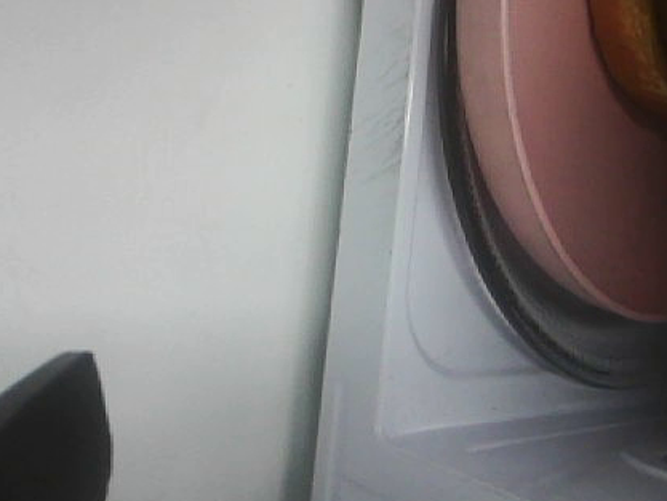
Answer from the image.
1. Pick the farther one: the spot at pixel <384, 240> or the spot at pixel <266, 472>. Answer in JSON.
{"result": "spot at pixel <266, 472>"}
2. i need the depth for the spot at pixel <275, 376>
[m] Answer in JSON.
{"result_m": 0.283}
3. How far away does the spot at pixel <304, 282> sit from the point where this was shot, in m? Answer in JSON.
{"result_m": 0.286}
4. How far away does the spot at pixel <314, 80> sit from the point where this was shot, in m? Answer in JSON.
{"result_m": 0.285}
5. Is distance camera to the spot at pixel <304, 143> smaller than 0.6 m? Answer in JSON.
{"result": true}
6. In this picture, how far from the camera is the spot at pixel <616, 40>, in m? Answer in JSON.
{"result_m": 0.281}
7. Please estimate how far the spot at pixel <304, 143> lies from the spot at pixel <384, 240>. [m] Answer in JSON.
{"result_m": 0.059}
